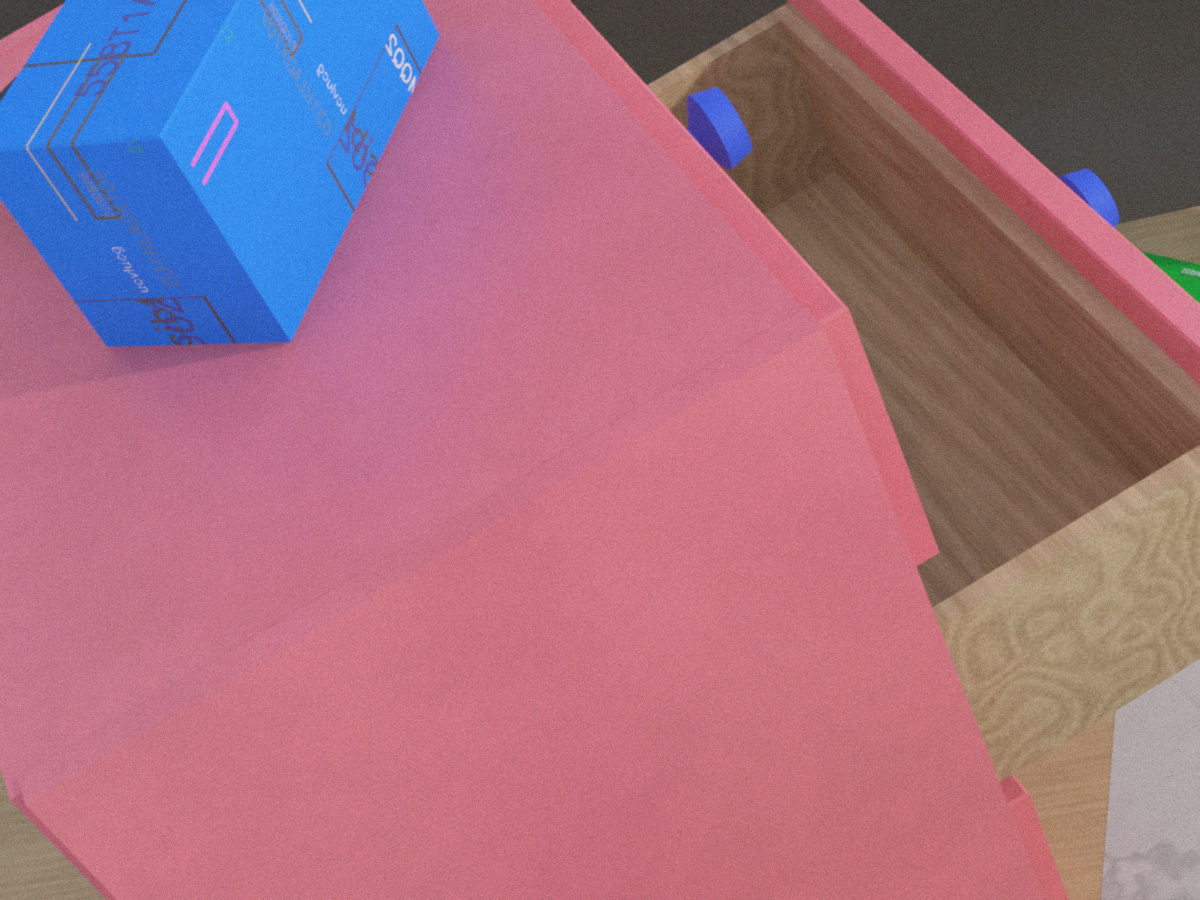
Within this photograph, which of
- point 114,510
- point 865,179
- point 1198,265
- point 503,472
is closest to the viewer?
point 503,472

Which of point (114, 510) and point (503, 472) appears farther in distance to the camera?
point (114, 510)

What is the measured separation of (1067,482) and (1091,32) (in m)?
0.520

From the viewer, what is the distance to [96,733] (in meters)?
0.546

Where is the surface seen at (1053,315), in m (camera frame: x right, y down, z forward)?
(0.157, -0.047, 0.769)

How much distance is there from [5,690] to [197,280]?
123 mm

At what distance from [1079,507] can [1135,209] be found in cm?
59.5

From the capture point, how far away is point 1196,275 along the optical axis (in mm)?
1083

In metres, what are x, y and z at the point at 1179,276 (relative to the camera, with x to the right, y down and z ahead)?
(0.284, -0.085, 1.086)

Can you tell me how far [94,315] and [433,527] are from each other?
0.476 ft

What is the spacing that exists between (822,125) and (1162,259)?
0.843 ft

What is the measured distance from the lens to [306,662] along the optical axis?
0.548 meters

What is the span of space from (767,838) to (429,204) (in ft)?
0.702

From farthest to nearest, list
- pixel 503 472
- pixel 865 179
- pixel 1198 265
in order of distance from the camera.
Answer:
1. pixel 1198 265
2. pixel 865 179
3. pixel 503 472

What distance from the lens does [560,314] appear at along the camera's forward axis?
0.590 m

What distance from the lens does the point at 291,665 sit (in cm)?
54.7

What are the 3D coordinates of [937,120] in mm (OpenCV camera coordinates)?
(121, -119, 798)

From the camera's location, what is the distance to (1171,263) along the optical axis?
1094 millimetres

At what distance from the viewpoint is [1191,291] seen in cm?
107.7

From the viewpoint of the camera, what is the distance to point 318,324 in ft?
2.041

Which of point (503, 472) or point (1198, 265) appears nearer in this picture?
point (503, 472)

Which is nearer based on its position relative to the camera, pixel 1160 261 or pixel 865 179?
pixel 865 179

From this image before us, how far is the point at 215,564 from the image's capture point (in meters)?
0.572
